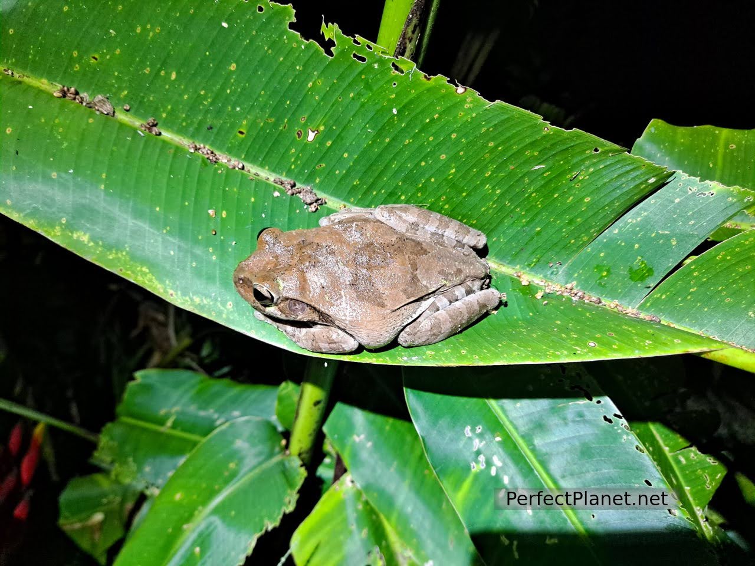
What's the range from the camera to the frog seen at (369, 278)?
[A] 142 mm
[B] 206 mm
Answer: A
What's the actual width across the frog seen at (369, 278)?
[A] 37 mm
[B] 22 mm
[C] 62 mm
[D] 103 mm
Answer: A
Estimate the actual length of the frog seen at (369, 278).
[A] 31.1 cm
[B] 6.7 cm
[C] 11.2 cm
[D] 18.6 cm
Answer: B
